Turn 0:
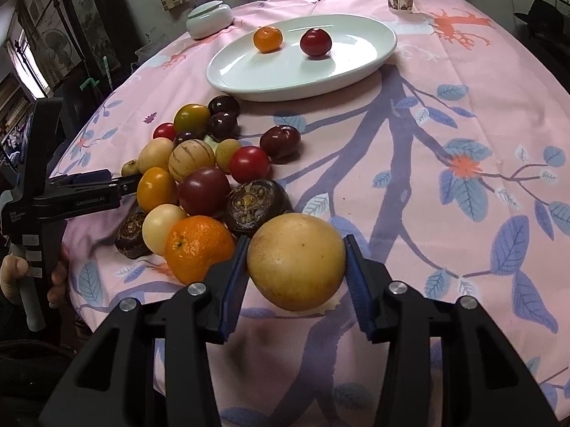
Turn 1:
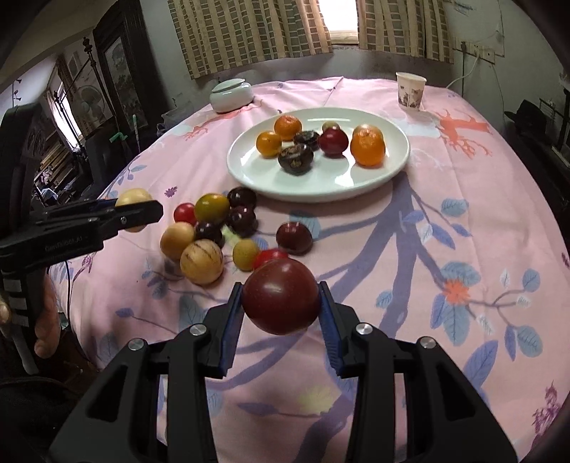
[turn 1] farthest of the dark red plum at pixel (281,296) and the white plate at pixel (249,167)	the white plate
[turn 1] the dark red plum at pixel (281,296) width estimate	39 mm
